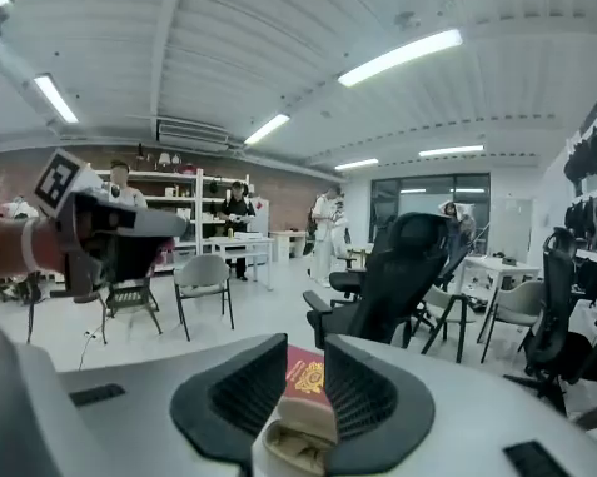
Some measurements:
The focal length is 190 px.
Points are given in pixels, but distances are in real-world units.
The spot at pixel (225, 143) and the spot at pixel (185, 130) are 3 feet apart.
The spot at pixel (197, 132) and the spot at pixel (433, 229) are 13 feet apart.
The spot at pixel (289, 120) and the spot at pixel (277, 327) are 11 feet apart.
Relative to the camera, the spot at pixel (197, 132) sits at a depth of 10 feet.
